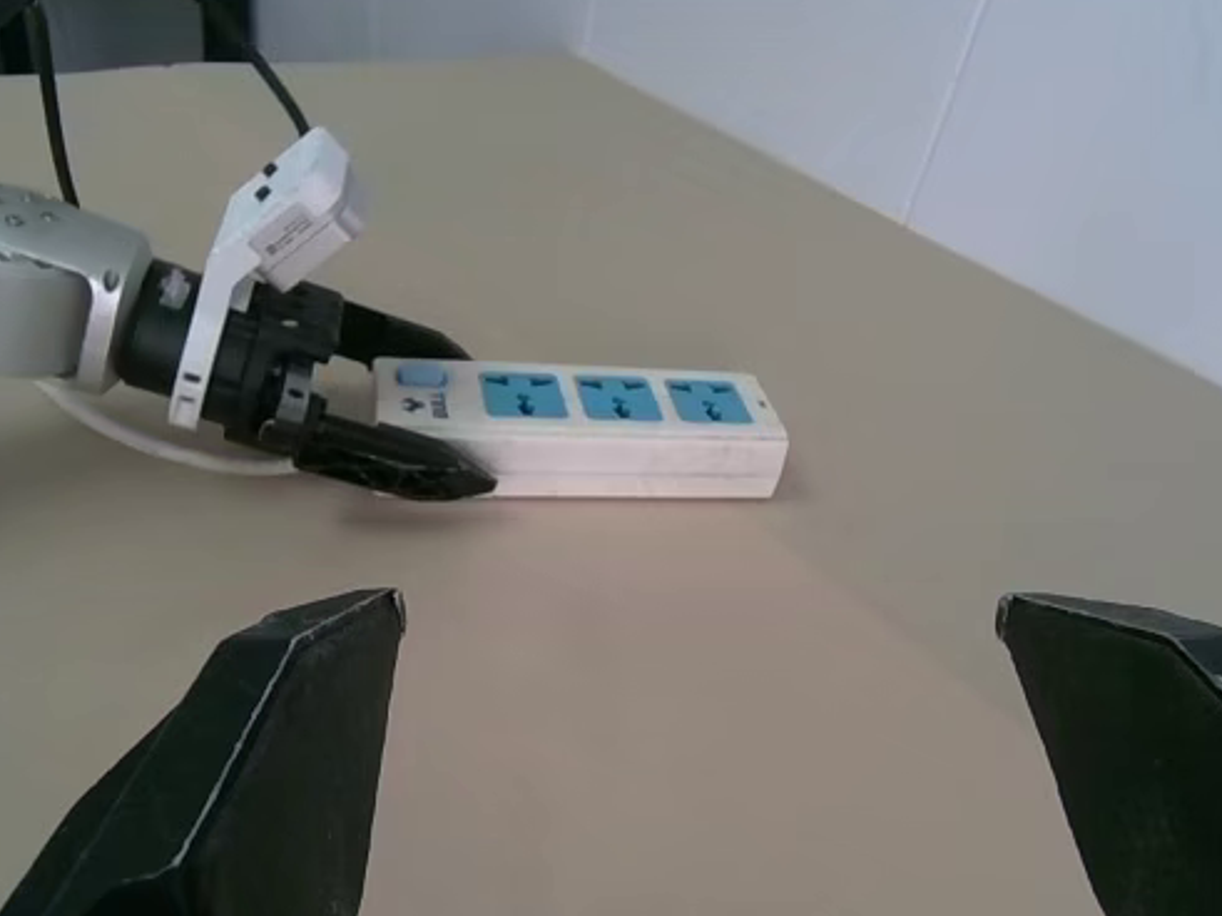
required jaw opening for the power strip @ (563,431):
5.8 centimeters.
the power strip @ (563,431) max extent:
16.3 centimeters.
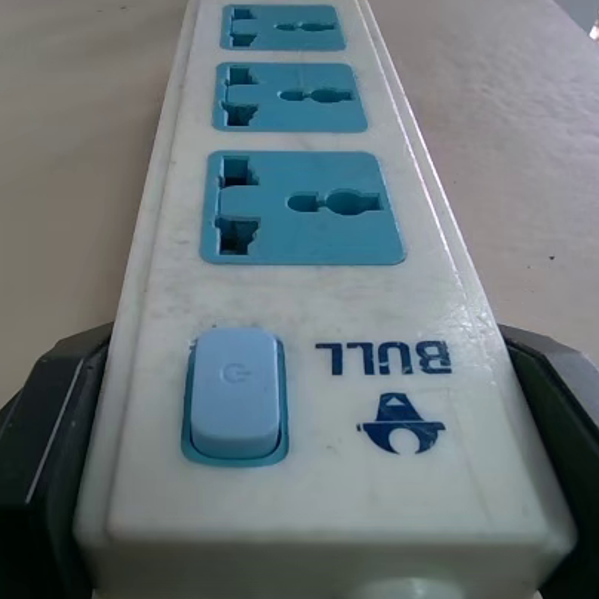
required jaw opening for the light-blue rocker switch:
1.2 centimeters.
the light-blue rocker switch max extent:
1.8 centimeters.
